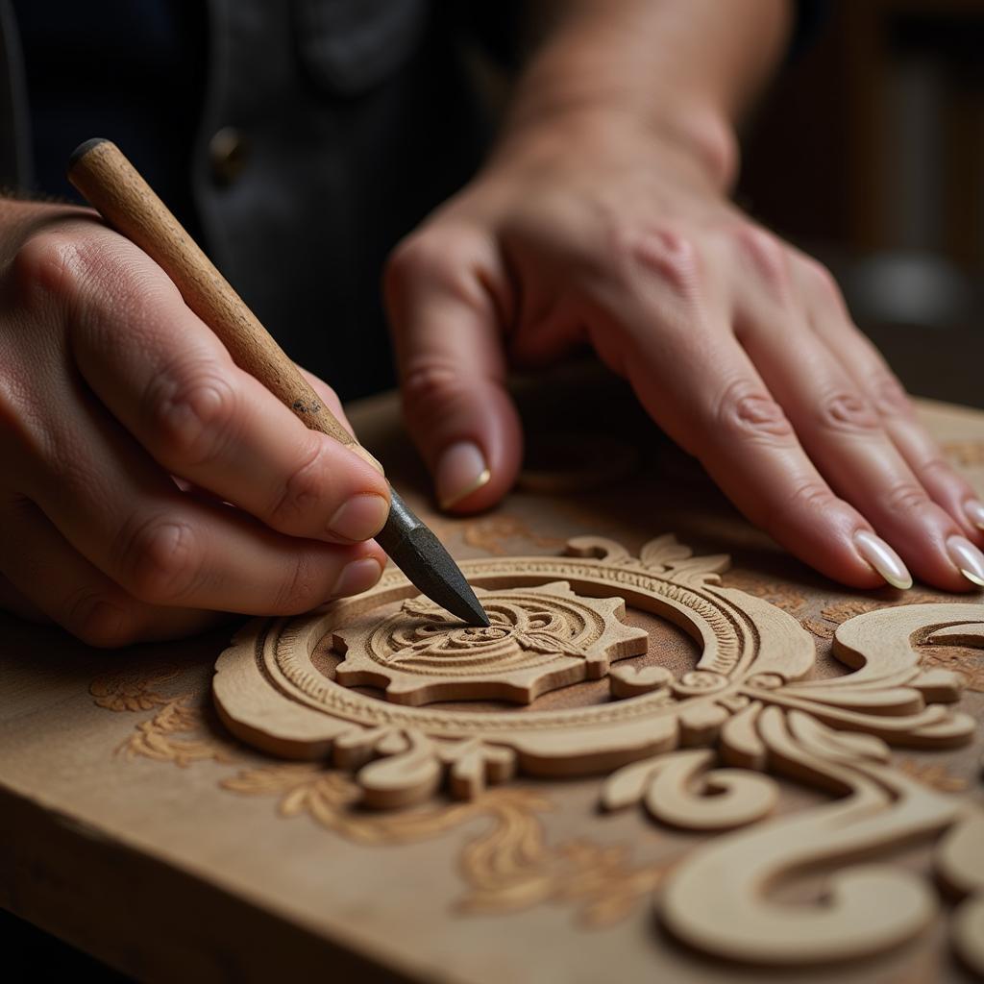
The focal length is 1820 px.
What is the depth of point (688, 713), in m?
0.390
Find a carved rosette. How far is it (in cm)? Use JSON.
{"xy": [491, 652], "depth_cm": 42.1}
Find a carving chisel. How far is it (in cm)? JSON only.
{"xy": [253, 351], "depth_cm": 43.7}
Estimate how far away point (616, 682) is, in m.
0.407
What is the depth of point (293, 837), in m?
0.365
